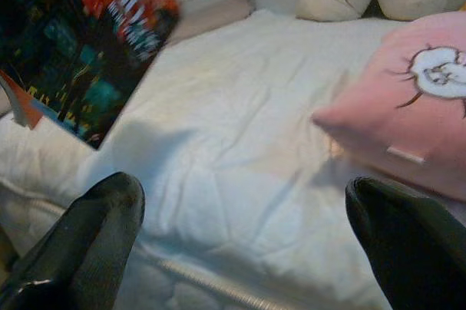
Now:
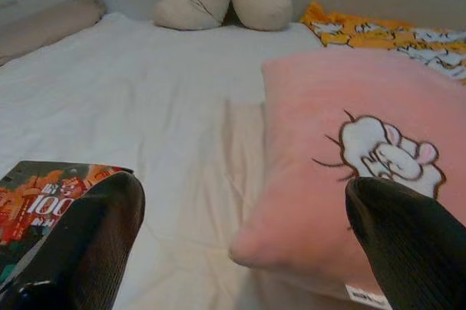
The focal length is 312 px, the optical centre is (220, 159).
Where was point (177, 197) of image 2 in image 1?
[287, 120]
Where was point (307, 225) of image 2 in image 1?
[366, 104]
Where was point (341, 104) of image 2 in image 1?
[426, 41]
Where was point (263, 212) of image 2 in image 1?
[339, 98]
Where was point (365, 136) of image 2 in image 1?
[436, 58]
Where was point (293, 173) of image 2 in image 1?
[367, 78]
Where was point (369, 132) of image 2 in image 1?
[441, 56]
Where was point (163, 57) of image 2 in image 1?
[297, 40]
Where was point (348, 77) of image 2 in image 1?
[445, 24]
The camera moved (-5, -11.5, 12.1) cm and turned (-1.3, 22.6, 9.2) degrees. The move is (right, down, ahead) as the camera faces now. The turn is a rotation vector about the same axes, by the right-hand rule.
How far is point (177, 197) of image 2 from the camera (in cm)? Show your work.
In image 1: (287, 120)
Lens distortion: small
Without the rotation = (287, 120) rotated by (1.3, -22.6, -9.2) degrees = (155, 113)
Disparity in y = 113 - 197 = -84 px
Pixels from centre = 113 - 159 = -46 px
Depth = (focal length * move down - pixels from centre * move ahead) / disparity = (312 * (-11.5) - (-46) * 12.1) / (-84) = (-3588 - (-556.6)) / (-84) = -3031.4 / (-84) = 36.1 cm
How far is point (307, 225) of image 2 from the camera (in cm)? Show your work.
In image 1: (366, 104)
Lens distortion: small
Without the rotation = (366, 104) rotated by (1.3, -22.6, -9.2) degrees = (224, 90)
Disparity in y = 90 - 225 = -135 px
Pixels from centre = 90 - 159 = -69 px
Depth = (focal length * move down - pixels from centre * move ahead) / disparity = (312 * (-11.5) - (-69) * 12.1) / (-135) = (-3588 - (-834.9)) / (-135) = -2753.1 / (-135) = 20.4 cm
